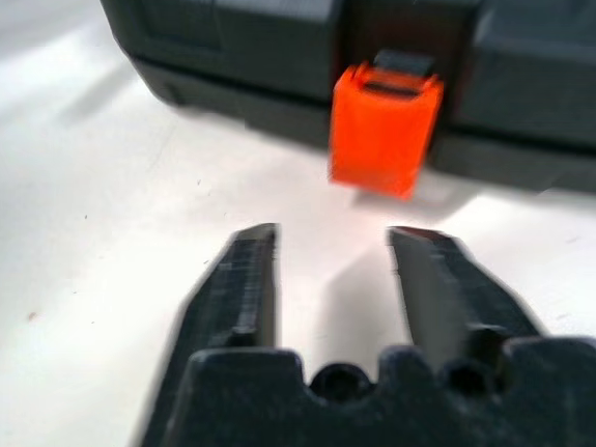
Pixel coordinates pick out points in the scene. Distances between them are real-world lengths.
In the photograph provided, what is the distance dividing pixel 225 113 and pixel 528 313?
0.141 meters

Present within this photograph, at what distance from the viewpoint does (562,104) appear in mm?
105

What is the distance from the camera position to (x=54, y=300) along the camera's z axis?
14.0cm

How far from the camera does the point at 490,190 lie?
14.2 cm

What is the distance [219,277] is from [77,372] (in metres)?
0.080

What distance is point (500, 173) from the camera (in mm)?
132

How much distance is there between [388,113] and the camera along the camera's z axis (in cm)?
10.7

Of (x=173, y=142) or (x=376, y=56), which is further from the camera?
(x=173, y=142)

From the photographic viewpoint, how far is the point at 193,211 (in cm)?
15.5

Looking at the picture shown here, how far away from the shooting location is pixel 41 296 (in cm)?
14.0

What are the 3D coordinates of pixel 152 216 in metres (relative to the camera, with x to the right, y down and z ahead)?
(-0.055, -0.003, 0.156)

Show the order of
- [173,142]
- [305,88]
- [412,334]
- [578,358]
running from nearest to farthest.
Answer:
1. [578,358]
2. [412,334]
3. [305,88]
4. [173,142]

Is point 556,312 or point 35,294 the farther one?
point 35,294

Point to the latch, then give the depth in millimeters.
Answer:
(386, 131), 110 millimeters

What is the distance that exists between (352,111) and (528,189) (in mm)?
70

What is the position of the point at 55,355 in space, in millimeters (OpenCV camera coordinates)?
(-76, 42, 129)

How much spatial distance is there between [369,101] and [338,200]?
0.157 ft

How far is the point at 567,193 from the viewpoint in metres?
0.135
